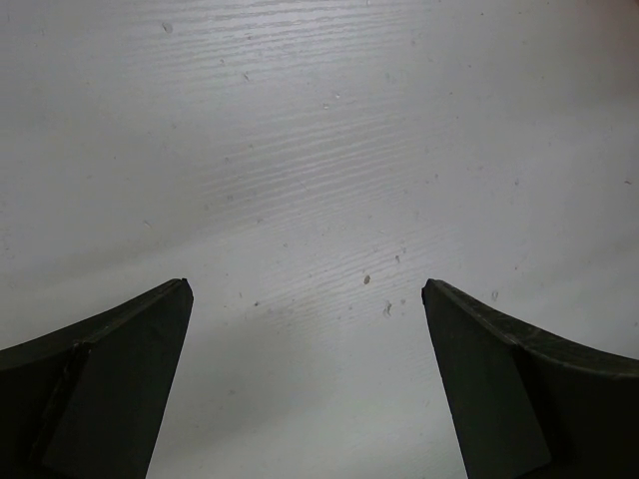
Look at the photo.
camera range to point [238, 53] - 19.4 cm
point [434, 59] depth - 23.1 cm
point [523, 69] to point [434, 59] dist - 7.0 cm
depth of point [523, 69] - 25.5 cm
extra camera distance point [402, 265] compared to point [166, 234] - 5.3 cm
